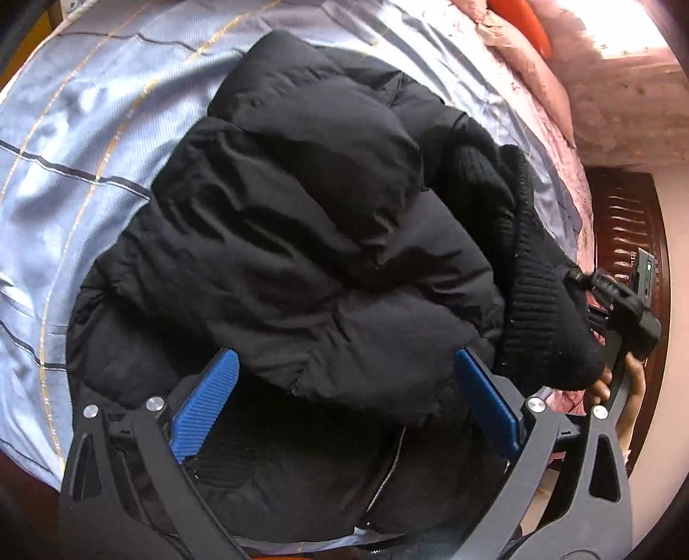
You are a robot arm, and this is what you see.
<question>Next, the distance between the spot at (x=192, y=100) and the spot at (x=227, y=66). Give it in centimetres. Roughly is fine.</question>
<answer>approx. 4 centimetres</answer>
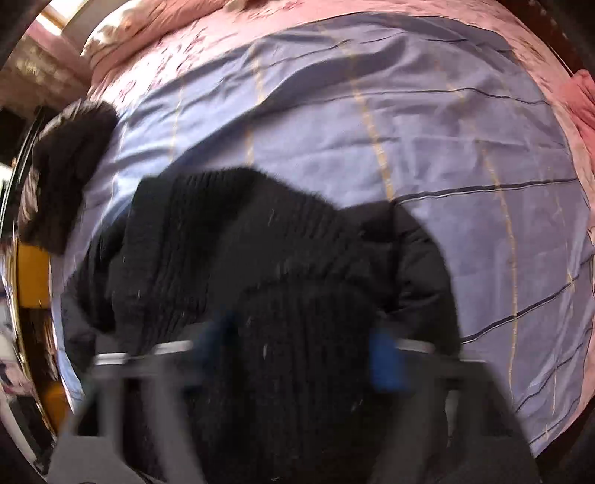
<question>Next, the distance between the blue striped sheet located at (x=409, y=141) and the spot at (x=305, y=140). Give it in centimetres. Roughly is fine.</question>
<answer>approx. 12 centimetres</answer>
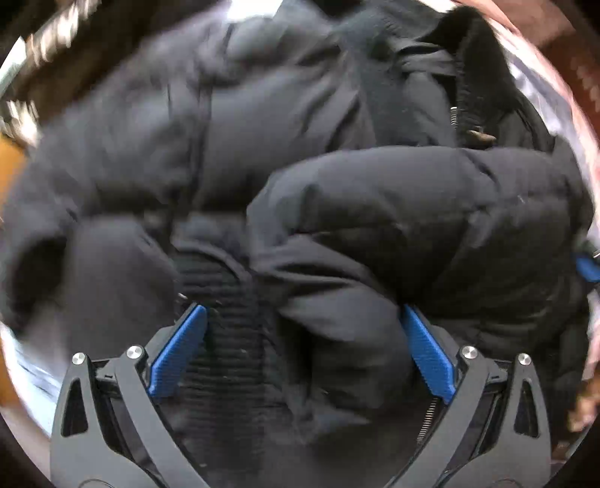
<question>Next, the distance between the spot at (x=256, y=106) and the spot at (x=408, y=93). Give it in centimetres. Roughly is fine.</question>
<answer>approx. 15 centimetres</answer>
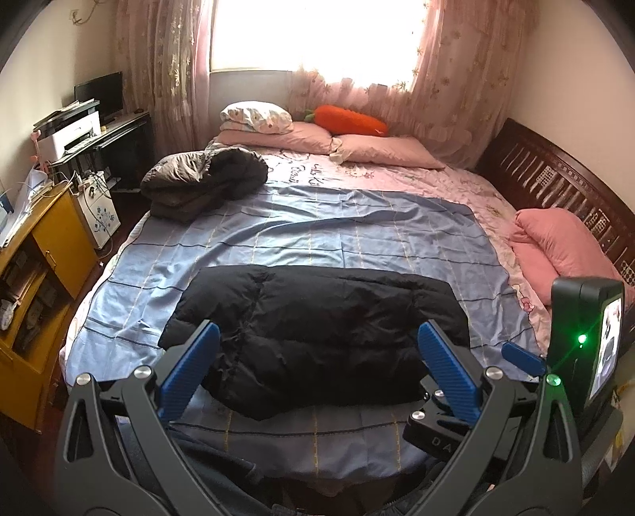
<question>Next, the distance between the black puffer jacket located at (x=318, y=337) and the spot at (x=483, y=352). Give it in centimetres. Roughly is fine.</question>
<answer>approx. 48 centimetres</answer>
